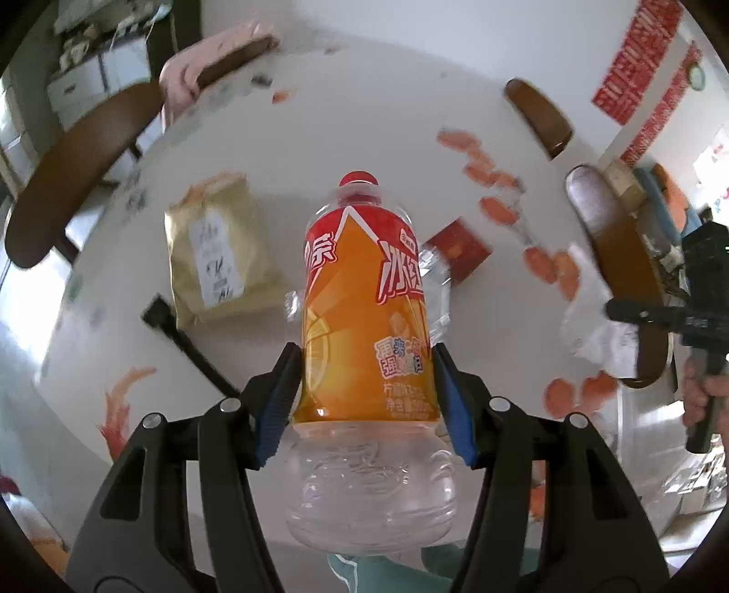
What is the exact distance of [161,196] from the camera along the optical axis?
0.905ft

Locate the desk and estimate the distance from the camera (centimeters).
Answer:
[365,114], 42.8 centimeters

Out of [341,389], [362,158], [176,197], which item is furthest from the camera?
[362,158]

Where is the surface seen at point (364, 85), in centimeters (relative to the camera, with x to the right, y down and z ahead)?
(-0.2, -44.2, 50.4)

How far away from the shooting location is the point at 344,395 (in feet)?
0.289

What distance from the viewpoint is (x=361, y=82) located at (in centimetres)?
51.0

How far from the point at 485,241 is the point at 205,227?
0.322m

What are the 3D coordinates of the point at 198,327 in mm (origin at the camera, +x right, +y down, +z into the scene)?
(-148, 36, 217)

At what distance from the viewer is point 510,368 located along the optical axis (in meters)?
0.252

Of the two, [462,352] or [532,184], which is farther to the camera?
[532,184]

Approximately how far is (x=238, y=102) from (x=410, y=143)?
1.081 ft

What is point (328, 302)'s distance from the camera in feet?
0.348

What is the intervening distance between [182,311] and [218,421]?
196mm

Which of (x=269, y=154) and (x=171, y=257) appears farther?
(x=269, y=154)

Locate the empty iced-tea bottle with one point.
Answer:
[365, 292]

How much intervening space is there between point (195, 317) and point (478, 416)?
238 millimetres

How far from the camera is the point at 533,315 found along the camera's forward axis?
289mm

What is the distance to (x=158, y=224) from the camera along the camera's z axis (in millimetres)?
257

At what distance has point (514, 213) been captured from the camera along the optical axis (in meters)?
0.373
